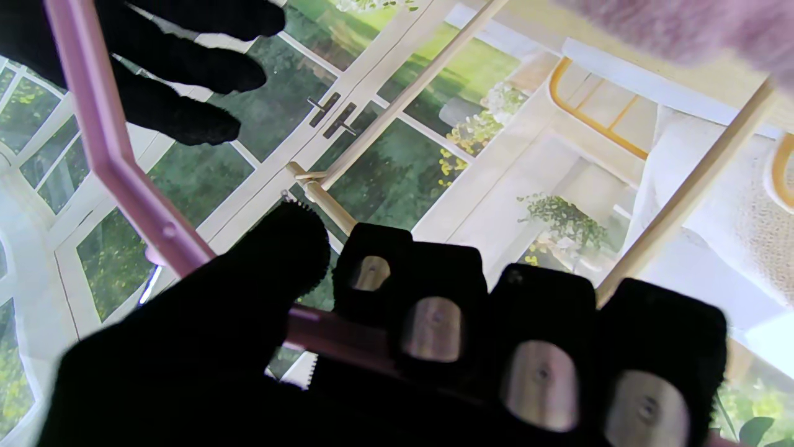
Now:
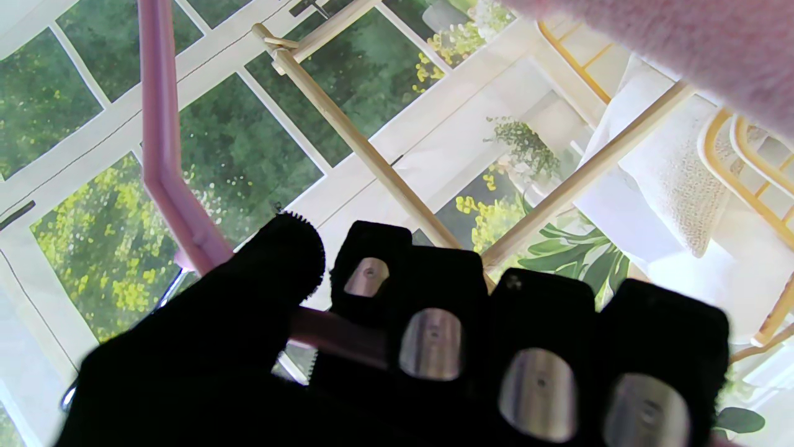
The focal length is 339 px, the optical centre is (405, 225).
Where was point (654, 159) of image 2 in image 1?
[717, 210]
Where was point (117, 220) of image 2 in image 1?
hidden
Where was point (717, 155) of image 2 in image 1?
[791, 193]
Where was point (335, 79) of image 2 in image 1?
[367, 187]
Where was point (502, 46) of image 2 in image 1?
[519, 126]
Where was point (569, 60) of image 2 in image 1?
[592, 125]
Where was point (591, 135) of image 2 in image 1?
[635, 194]
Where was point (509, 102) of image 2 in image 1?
[538, 178]
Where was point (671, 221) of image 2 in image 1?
[759, 277]
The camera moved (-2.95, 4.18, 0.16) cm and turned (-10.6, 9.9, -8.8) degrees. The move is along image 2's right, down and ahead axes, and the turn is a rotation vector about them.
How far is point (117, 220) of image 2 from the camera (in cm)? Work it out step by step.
Match in image 1: hidden, so can't triangulate
Estimated depth ≈ 46.9 cm
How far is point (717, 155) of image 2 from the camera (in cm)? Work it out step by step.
Match in image 1: (791, 193)
Lens distortion: too large to triangulate
Estimated depth ≈ 41.9 cm
